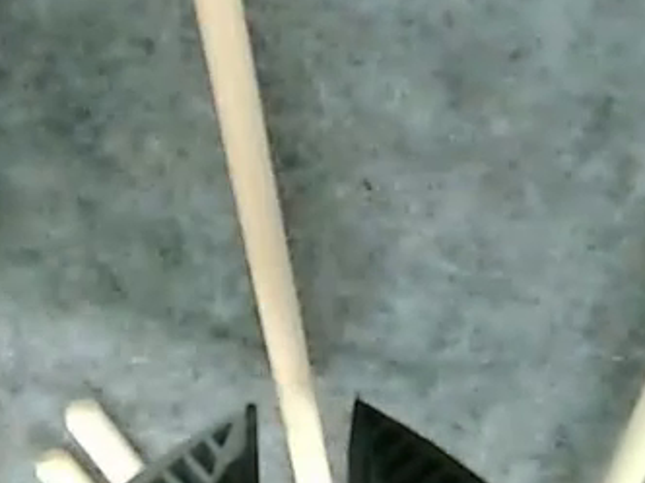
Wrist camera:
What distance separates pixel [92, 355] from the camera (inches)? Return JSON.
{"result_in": 5.9}

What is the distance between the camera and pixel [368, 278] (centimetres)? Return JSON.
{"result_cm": 14.8}

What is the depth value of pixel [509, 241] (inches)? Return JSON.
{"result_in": 5.8}

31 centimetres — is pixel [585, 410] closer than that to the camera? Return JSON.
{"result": true}

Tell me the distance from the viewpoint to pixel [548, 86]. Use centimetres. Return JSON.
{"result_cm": 13.9}

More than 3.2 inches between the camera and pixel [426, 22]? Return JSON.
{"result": true}

